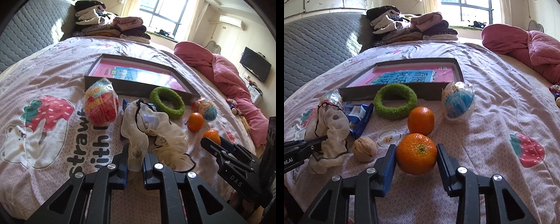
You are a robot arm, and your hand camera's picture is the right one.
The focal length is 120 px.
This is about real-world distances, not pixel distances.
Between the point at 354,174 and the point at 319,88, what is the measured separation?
46.8cm

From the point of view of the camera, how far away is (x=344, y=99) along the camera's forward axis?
266 mm

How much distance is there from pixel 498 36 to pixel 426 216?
96.8cm

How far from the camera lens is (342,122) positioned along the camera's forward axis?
0.439 feet

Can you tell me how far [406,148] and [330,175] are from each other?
0.12 meters

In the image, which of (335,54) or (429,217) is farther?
(335,54)

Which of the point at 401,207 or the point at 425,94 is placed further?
the point at 425,94

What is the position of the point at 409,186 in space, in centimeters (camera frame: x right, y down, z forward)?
(-1.2, 7.6, 10.7)

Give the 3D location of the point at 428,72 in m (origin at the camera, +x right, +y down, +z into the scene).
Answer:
(0.018, -0.118, 0.348)

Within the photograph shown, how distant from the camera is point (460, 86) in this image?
0.499 ft

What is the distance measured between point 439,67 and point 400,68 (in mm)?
139

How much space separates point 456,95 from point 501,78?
0.27m

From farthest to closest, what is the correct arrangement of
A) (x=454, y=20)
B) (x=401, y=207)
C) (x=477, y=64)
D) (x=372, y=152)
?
(x=454, y=20), (x=477, y=64), (x=372, y=152), (x=401, y=207)

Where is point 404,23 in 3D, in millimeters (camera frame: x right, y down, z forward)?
(-203, -1090, 1180)

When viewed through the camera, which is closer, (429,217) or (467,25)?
(429,217)

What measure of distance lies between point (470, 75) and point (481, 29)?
2833mm

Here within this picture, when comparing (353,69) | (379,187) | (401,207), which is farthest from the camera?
(353,69)

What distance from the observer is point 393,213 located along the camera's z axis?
0.08m

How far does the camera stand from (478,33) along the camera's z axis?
2.16 metres

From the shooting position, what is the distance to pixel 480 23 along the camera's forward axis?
218.7 centimetres

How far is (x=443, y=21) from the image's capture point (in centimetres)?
101.2

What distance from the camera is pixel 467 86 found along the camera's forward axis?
0.512 feet

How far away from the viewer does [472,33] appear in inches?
86.79
